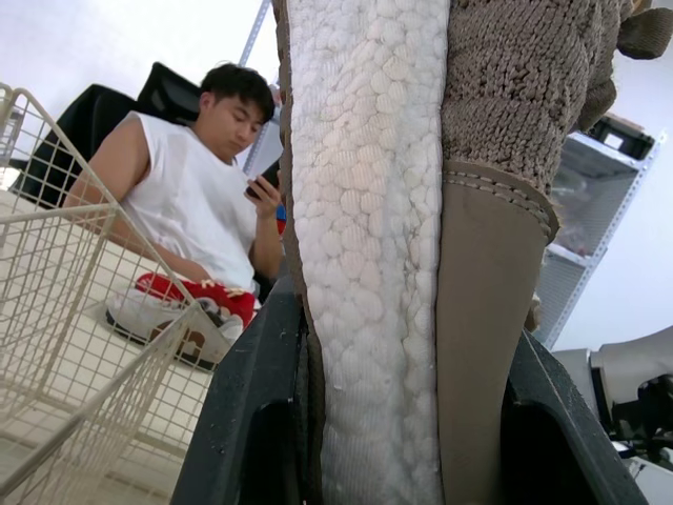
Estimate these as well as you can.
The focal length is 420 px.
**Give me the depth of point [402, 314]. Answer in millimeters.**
61 millimeters

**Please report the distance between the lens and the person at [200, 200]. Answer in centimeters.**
102.8 centimeters

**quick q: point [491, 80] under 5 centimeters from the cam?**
no

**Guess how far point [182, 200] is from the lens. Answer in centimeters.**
98.9 centimeters

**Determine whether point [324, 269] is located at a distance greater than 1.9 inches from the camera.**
yes

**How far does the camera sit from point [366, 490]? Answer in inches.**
2.4 inches

